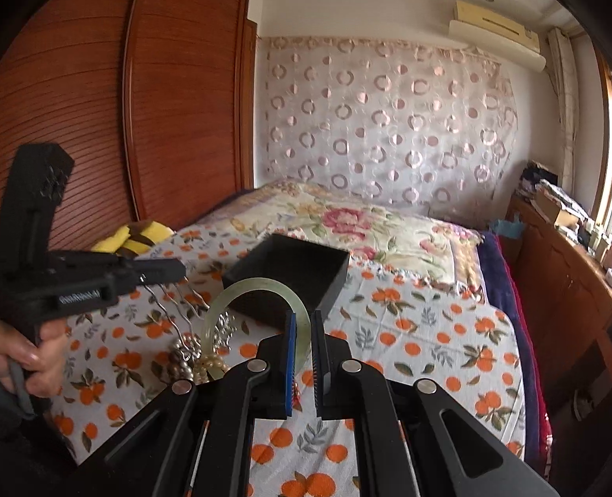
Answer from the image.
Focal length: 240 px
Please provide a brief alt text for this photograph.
A gripper holds a pale ring above a bed covered with an orange-patterned sheet, with an open black box nearby.
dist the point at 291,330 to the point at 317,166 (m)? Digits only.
2.207
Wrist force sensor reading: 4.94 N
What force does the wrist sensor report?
4.94 N
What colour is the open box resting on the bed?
The open box is black.
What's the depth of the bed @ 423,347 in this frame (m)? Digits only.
0.257
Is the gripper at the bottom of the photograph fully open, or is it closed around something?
The gripper is closed around a pale ring-shaped object.
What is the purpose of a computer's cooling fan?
A cooling fan moves air through the computer to carry heat away from its components.
